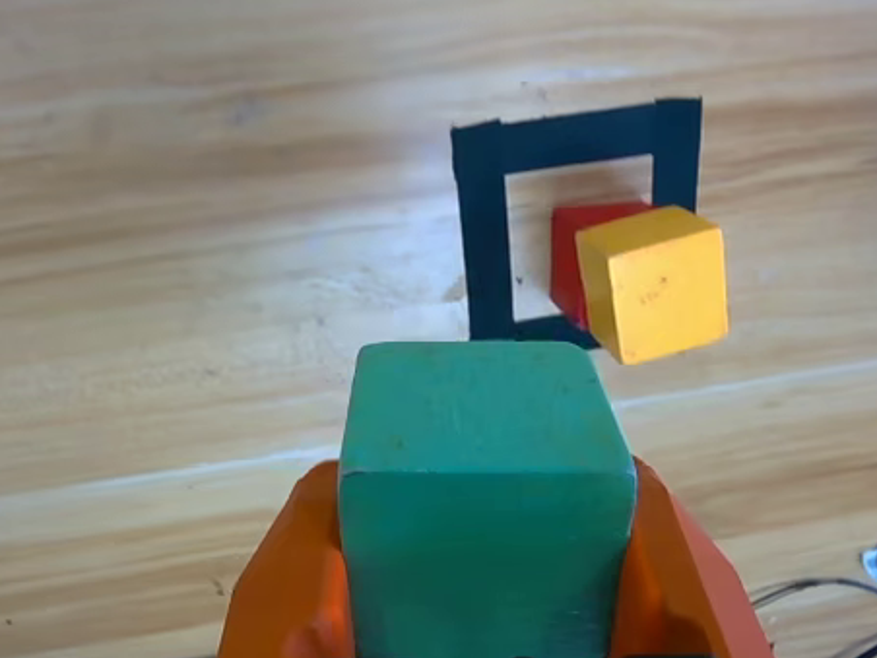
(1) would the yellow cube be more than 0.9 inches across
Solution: Yep
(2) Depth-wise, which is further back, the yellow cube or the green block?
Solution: The yellow cube
